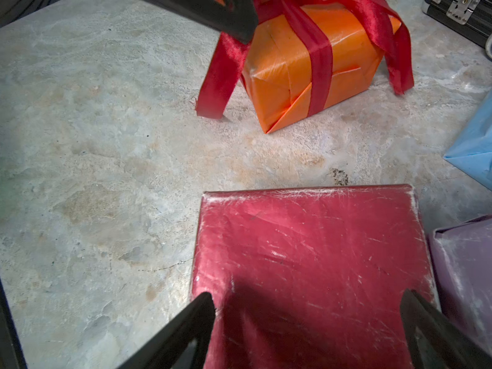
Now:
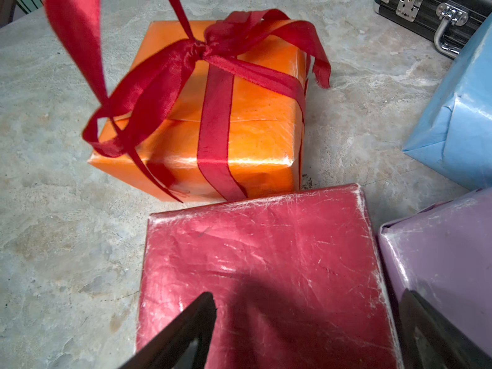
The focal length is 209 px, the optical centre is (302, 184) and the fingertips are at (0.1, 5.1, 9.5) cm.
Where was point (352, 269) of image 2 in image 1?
[404, 270]
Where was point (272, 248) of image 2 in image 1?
[322, 240]
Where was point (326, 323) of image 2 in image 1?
[376, 321]
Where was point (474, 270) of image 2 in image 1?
out of view
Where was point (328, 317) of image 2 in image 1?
[378, 315]
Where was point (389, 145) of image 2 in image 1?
[429, 150]
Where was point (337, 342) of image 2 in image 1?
[386, 341]
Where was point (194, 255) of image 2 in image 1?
[246, 237]
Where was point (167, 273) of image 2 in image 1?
[220, 251]
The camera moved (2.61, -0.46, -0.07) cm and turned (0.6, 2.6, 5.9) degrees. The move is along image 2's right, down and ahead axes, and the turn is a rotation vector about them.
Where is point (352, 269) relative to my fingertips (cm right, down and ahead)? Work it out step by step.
Match in image 1: (404, 270)
Lens distortion: small
Without the rotation = (404, 270) rotated by (-0.6, -2.6, -5.9) degrees = (401, 260)
Shift in x = 401 - 352 = 49 px
Pixels from centre = 401 - 302 = 99 px
Depth = (focal length * move right - pixels from centre * move ahead) / shift = (209 * 2.61 - 99 * (-0.07)) / 49 = (545.49 - (-6.93)) / 49 = 552.42 / 49 = 11.3 cm
Right of the camera ≈ 2.7 cm
Down from the camera ≈ 4.3 cm
From the fingertips = (right, down, depth) - fingertips = (2.7, 4.3, 11.3) - (0.1, 5.1, 9.5) = (2.6, -0.8, 1.8) cm
Between the fingers? no
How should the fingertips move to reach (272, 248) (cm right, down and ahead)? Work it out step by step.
Match in image 1: (322, 240)
Lens distortion: small
Without the rotation = (322, 240) rotated by (-0.6, -2.6, -5.9) degrees = (318, 240)
Shift in x = 318 - 272 = 46 px
Pixels from centre = 318 - 302 = 16 px
Depth = (focal length * move right - pixels from centre * move ahead) / shift = (209 * 2.61 - 16 * (-0.07)) / 46 = (545.49 - (-1.12)) / 46 = 546.61 / 46 = 11.9 cm
Right of the camera ≈ -1.8 cm
Down from the camera ≈ 3.4 cm
From the fingertips = (right, down, depth) - fingertips = (-1.8, 3.4, 11.9) - (0.1, 5.1, 9.5) = (-1.9, -1.7, 2.4) cm
Between the fingers? no
